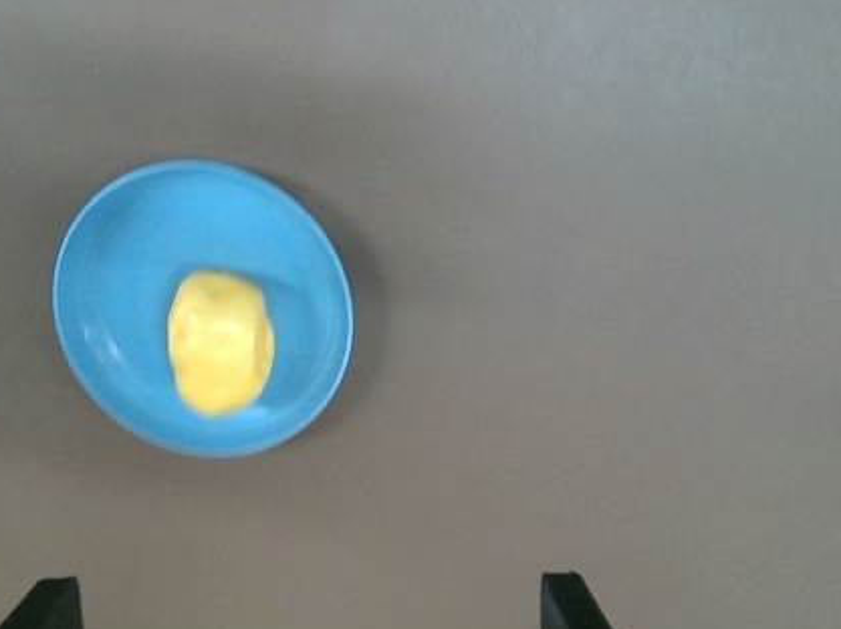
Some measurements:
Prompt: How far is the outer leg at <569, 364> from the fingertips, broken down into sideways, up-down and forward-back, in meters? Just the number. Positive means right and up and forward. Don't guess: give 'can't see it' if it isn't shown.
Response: can't see it

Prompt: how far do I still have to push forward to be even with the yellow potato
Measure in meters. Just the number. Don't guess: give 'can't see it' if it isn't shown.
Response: 0.311

